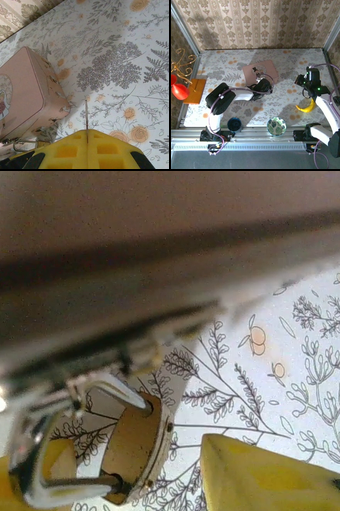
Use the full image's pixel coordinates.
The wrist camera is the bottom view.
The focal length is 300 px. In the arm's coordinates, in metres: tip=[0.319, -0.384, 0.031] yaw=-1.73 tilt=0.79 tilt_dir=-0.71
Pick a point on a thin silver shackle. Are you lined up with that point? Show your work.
Thin silver shackle: at (61, 494)
Where the gripper would land if lowered vertically: (137, 450)
Gap right in the image ~ -0.029 m
Gap up in the image ~ -0.005 m
Image right, in the arm's axes = (cos(yaw), sin(yaw)) = (cos(-1.73), sin(-1.73)) = (-0.159, -0.987)
Image up, in the arm's axes = (-sin(yaw), cos(yaw)) = (0.987, -0.159)
Move = gap right * image right + gap up * image up = -0.029 * (-0.159, -0.987) + (-0.005) * (0.987, -0.159) = (0.000, 0.029) m
New position = tip + move = (0.319, -0.384) + (0.000, 0.029) = (0.319, -0.355) m
Distance to move = sqrt(0.000**2 + 0.029**2) = 0.029 m
Lined up (within 0.02 m)? 0.029 >= 0.02, so no
